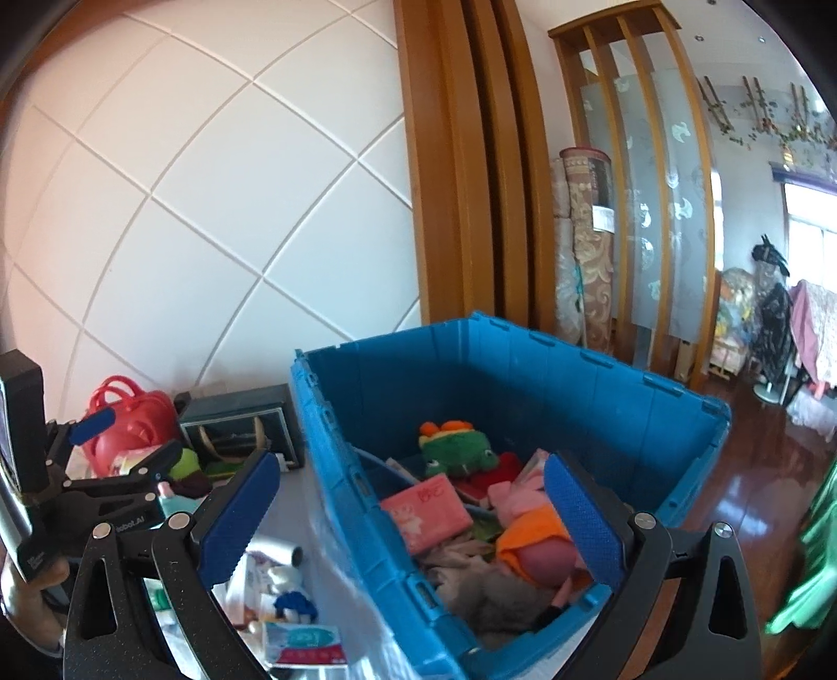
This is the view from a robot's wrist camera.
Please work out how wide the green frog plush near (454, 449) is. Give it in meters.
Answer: 0.123 meters or so.
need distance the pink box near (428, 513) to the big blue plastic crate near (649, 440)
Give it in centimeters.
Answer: About 32.3 centimeters apart.
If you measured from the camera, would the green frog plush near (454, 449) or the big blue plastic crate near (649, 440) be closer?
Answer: I'd say the big blue plastic crate.
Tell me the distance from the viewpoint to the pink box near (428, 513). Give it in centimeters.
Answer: Estimated at 39.8 centimeters.
